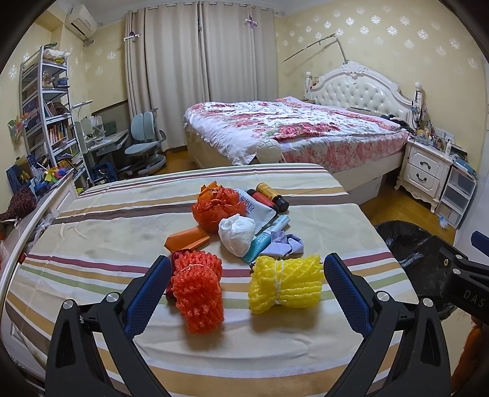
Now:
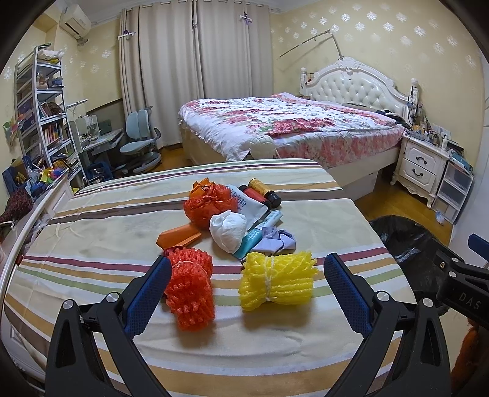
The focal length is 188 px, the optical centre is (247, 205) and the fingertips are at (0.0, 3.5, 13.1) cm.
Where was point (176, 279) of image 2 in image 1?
[187, 282]
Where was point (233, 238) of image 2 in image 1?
[242, 242]
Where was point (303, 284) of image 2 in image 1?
[312, 288]
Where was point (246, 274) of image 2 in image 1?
[256, 277]
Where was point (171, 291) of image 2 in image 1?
[182, 294]
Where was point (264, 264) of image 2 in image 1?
[274, 268]
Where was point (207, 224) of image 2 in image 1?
[215, 227]
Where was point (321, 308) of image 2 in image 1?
[329, 311]
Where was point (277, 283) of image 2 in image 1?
[287, 286]
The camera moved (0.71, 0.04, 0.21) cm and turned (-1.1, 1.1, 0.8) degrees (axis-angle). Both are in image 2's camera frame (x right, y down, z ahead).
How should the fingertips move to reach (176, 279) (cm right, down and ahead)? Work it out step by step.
Same point in image 1: (187, 282)
Lens distortion: too large to triangulate
Depth ≈ 13.9 cm
Right of the camera ≈ -5.8 cm
Down from the camera ≈ 6.1 cm
Offset = (right, down, depth) - fingertips = (-5.8, 6.1, 13.9) - (0.0, 3.5, 13.1) = (-5.8, 2.6, 0.8) cm
Between the fingers? no
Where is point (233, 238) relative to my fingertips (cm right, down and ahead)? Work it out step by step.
Same point in image 1: (242, 242)
Lens distortion: small
Without the rotation = (242, 242) rotated by (1.1, -1.1, -0.8) degrees = (239, 238)
Disparity in x = 239 - 233 = 6 px, too small to triangulate
Depth ≈ 22.2 cm
Right of the camera = (x - centre x) × depth / focal length = (233 - 247) × 22.2 / 188 = -1.7 cm
Down from the camera = (y - centre y) × depth / focal length = (238 - 205) × 22.2 / 188 = 3.9 cm
Offset = (right, down, depth) - fingertips = (-1.7, 3.9, 22.2) - (0.0, 3.5, 13.1) = (-1.7, 0.4, 9.1) cm
Between the fingers? no
